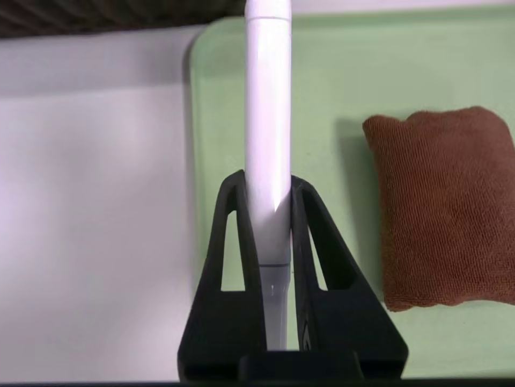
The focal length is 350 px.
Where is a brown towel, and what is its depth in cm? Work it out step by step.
Location: (466, 246)
Edge pixels: (450, 111), (473, 299)
Size in the image = √((473 − 450)² + (299 − 111)²) = 189 px
Physical size ≈ 10.6 cm
Distance = focal length × physical size ÷ size in the image = 350 × 10.6 ÷ 189 = 19.6 cm
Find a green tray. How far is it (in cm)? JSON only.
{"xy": [394, 63], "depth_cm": 26.0}
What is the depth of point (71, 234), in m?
0.237
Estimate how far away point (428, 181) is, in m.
0.192
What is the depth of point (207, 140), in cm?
24.7
